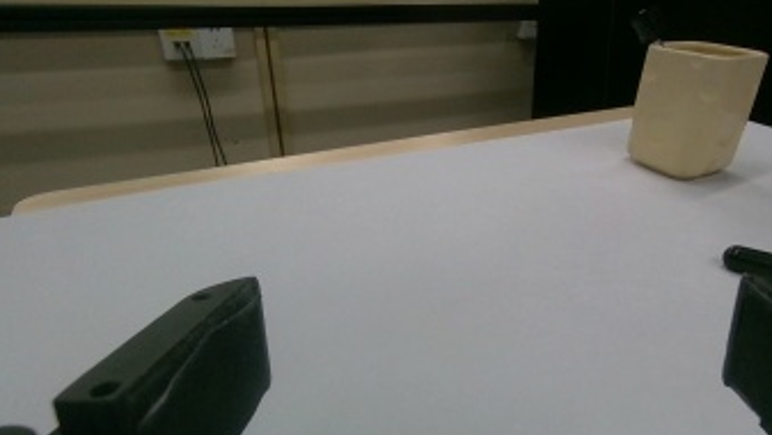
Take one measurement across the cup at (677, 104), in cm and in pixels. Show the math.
True span ≈ 9.5 cm
Endpoints: (638, 94), (745, 121)
Apparent span = √((745 − 638)² + (121 − 94)²) = 110 px
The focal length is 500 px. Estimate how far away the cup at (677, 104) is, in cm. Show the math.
Distance from the camera = focal length × true span ÷ apparent span = 500 × 9.5 ÷ 110 = 43.2 cm
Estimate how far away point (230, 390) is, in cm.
8.1
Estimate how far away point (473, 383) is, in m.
0.232
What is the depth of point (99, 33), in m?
1.152
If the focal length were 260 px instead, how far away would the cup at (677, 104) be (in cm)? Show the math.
Distance from the camera = focal length × true span ÷ apparent span = 260 × 9.5 ÷ 110 = 22.5 cm
